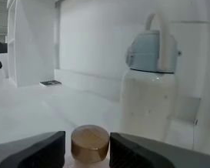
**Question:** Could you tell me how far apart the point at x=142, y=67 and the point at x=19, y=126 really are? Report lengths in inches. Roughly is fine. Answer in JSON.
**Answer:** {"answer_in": 11}

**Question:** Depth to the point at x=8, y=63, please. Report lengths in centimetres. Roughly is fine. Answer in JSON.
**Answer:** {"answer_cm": 62}

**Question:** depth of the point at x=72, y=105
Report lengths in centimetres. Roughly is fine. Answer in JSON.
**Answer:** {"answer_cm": 37}

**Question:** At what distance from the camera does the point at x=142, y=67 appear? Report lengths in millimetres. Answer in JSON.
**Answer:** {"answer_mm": 148}

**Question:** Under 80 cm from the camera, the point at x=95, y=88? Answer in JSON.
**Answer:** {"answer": true}

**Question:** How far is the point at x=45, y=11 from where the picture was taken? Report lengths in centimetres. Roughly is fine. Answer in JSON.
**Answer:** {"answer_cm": 53}

